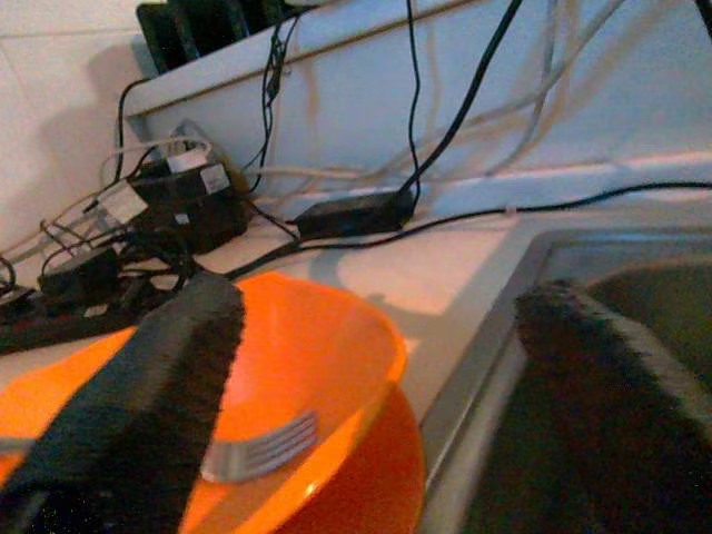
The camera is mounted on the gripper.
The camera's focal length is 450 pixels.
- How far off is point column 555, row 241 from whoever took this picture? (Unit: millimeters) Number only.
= 355
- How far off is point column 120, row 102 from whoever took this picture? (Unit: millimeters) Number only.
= 706
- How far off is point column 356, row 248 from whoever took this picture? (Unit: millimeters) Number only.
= 459
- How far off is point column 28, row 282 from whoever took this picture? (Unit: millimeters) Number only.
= 591
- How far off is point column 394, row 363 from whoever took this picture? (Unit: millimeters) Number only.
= 162
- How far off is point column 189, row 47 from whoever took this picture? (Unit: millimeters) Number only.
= 626
